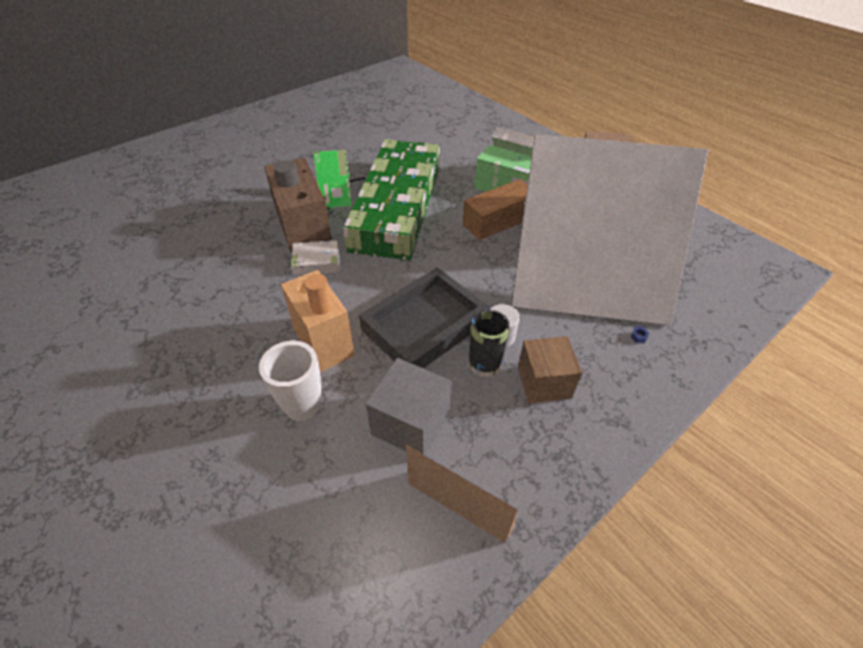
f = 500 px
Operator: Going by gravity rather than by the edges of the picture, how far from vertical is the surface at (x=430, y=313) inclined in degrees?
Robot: 90
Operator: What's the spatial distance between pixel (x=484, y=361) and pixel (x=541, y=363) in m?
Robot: 0.055
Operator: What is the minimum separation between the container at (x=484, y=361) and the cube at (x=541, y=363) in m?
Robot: 0.015
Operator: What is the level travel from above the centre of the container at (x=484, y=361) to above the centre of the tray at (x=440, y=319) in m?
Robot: 0.079
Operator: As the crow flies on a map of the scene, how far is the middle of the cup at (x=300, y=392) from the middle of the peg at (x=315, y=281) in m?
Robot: 0.067
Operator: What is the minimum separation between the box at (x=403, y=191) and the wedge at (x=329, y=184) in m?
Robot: 0.022
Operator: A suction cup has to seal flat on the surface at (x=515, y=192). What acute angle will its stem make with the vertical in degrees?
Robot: 1
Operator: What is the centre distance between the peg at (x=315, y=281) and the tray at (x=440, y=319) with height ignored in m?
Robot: 0.103
